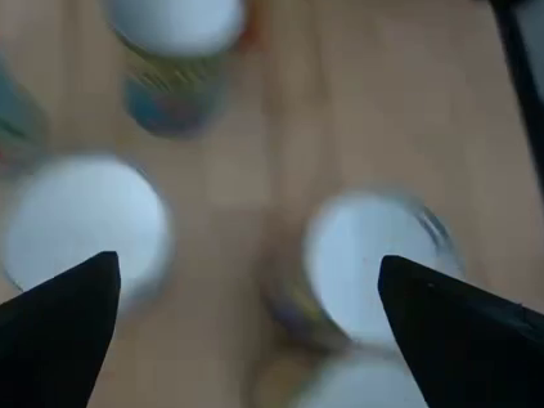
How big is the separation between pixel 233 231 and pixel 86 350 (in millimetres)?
189

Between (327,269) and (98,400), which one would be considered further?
(98,400)

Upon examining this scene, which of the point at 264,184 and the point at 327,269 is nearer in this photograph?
the point at 327,269

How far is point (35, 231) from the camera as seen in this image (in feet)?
0.49

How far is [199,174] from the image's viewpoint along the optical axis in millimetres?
270

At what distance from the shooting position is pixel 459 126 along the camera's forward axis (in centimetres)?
32.9

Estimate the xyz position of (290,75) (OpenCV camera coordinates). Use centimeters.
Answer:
(1.2, -9.2, 30.2)

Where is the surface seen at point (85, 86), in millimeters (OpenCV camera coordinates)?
(-124, -78, 263)

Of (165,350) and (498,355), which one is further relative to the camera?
(165,350)

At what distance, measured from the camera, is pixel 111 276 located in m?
0.09

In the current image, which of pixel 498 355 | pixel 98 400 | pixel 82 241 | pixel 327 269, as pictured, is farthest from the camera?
pixel 98 400

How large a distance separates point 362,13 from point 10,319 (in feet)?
1.09

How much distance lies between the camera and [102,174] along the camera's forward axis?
161 millimetres

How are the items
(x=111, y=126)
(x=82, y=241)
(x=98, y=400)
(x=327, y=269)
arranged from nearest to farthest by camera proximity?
1. (x=82, y=241)
2. (x=327, y=269)
3. (x=98, y=400)
4. (x=111, y=126)

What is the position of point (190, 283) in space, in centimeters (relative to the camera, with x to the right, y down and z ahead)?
(-5.1, 4.9, 25.4)

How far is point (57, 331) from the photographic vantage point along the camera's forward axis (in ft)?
0.22

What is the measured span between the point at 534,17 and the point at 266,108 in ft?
0.82

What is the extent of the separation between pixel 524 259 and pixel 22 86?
36.5 cm

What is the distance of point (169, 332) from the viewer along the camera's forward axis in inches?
9.66

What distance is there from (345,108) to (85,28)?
19.0cm

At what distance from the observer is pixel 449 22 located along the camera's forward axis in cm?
34.7

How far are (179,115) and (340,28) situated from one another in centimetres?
15.4

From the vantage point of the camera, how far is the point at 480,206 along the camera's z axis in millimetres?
318
